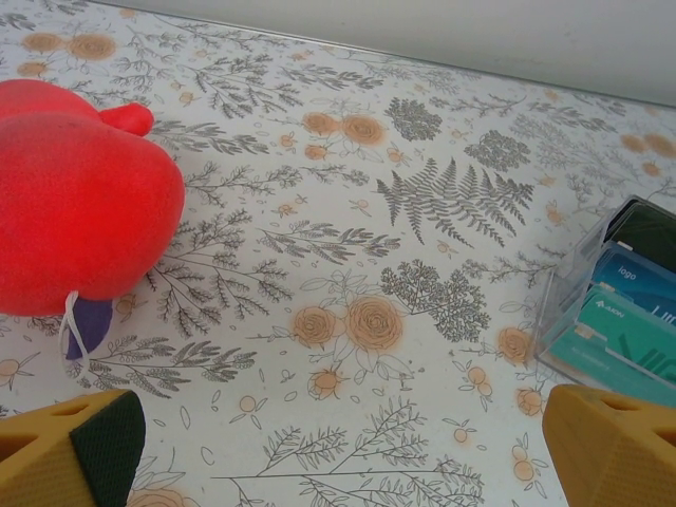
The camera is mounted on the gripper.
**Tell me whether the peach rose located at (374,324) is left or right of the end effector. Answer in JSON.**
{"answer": "right"}

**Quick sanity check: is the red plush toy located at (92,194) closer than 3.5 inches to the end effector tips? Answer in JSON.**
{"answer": false}

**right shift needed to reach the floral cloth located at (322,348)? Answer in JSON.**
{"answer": false}

